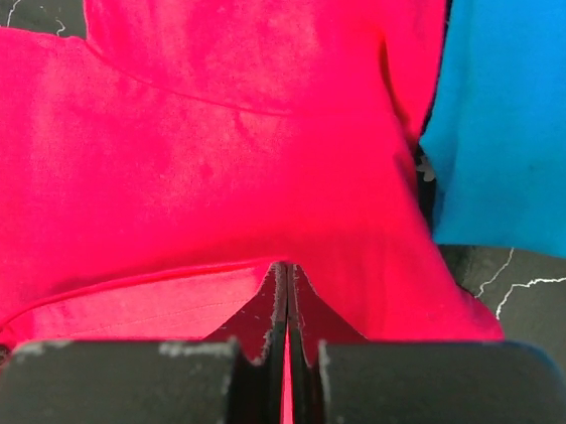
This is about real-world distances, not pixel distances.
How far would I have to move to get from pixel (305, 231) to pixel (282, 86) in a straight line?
Roughly 74 mm.

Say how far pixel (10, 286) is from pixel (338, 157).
Roughly 213 mm.

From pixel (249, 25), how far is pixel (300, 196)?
Roughly 90 mm.

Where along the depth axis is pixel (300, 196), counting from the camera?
Roughly 201 mm.

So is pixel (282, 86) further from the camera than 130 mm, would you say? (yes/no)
Yes.

